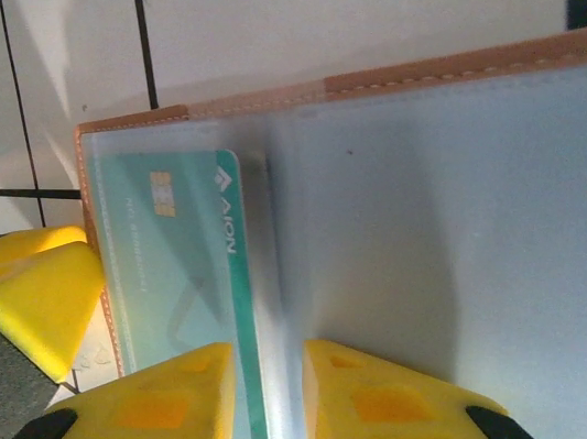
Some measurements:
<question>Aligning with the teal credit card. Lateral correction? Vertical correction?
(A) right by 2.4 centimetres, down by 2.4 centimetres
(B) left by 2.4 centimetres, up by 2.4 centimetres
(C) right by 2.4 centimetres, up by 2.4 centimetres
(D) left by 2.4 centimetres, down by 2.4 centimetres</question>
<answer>(B) left by 2.4 centimetres, up by 2.4 centimetres</answer>
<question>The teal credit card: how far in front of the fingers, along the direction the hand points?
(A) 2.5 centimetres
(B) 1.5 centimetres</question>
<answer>(A) 2.5 centimetres</answer>
